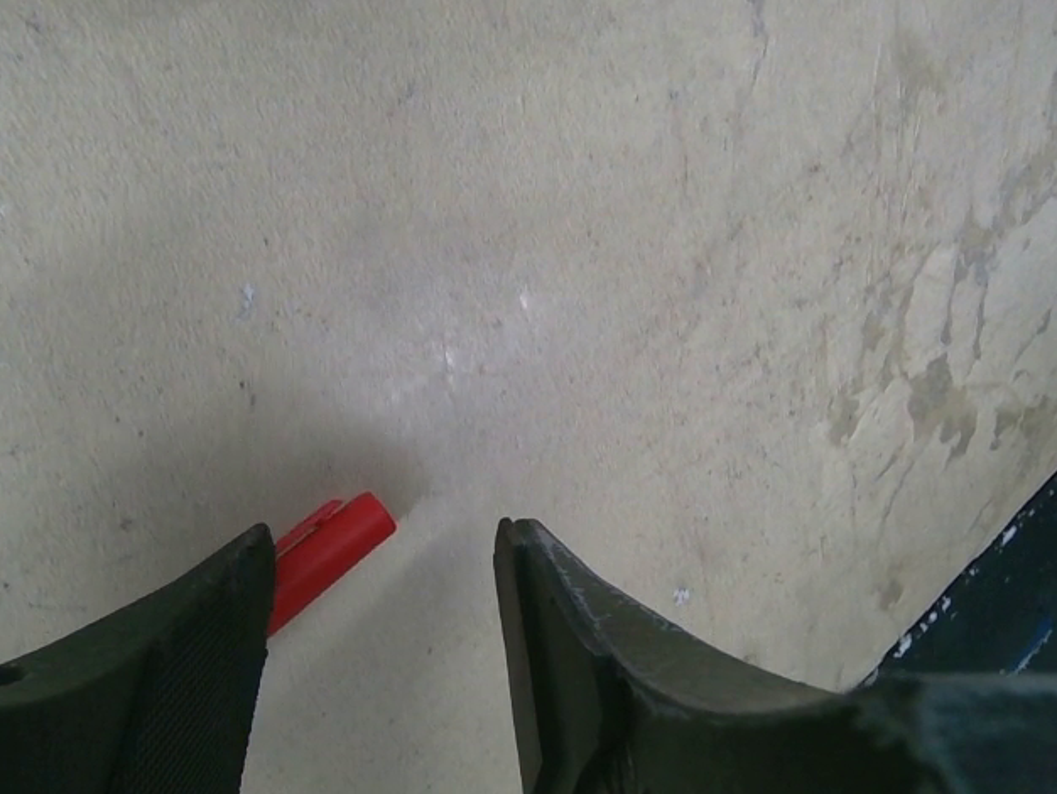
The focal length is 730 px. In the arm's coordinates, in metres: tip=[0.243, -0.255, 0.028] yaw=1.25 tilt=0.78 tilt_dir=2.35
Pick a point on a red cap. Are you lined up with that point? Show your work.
Red cap: pixel (331, 544)
Going straight down, the gripper lands at: (377, 514)
Error right in the picture ≈ -0.010 m
Error up in the picture ≈ -0.005 m
Picture right, in the arm's axes = (cos(yaw), sin(yaw)) = (cos(1.25), sin(1.25)) = (0.315, 0.949)
Picture up, in the arm's axes = (-sin(yaw), cos(yaw)) = (-0.949, 0.315)
Move = error right × picture right + error up × picture up = -0.010 × (0.315, 0.949) + (-0.005) × (-0.949, 0.315) = (0.002, -0.011) m
New position = tip + move = (0.243, -0.255) + (0.002, -0.011) = (0.245, -0.266) m
Distance to move = √(0.002² + (-0.011)²) = 0.011 m
Lined up (within 0.02 m)? 0.011 < 0.02, so yes
